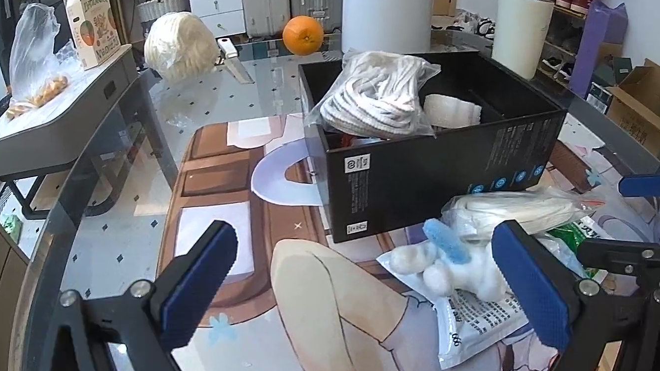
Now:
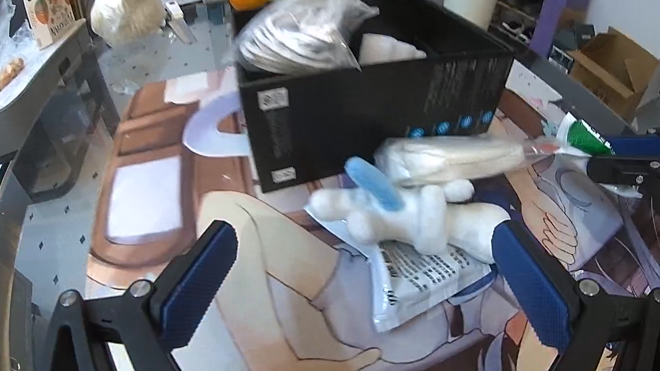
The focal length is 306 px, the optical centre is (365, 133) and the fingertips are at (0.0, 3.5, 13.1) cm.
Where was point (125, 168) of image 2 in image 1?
[191, 209]
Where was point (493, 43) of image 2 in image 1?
[548, 103]
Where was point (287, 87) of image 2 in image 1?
[370, 153]
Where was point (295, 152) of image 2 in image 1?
[369, 208]
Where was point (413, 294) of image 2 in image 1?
[474, 336]
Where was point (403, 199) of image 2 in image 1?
[470, 254]
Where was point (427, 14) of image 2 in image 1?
[479, 65]
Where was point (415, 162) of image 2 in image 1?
[482, 222]
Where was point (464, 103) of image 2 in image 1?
[520, 160]
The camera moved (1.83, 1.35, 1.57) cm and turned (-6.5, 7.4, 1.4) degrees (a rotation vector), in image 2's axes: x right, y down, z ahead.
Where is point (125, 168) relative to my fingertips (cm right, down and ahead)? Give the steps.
In image 1: (191, 209)
Lens distortion: too large to triangulate
Estimated depth ≈ 16.8 cm
Right of the camera ≈ -17.2 cm
Down from the camera ≈ 2.5 cm
From the fingertips = (right, down, depth) − fingertips = (-17.2, 2.5, 16.8) − (0.0, 3.5, 13.1) = (-17.2, -1.0, 3.7) cm
If I closed now, would that point be between the fingertips? no
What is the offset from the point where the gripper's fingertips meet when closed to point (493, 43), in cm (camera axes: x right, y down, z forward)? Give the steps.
In image 1: (548, 103)
Lens distortion: too large to triangulate
Estimated depth ≈ 19.9 cm
Right of the camera ≈ 9.2 cm
Down from the camera ≈ -6.5 cm
From the fingertips = (right, down, depth) − fingertips = (9.2, -6.5, 19.9) − (0.0, 3.5, 13.1) = (9.2, -10.0, 6.8) cm
If I closed now, would that point be between the fingertips? no
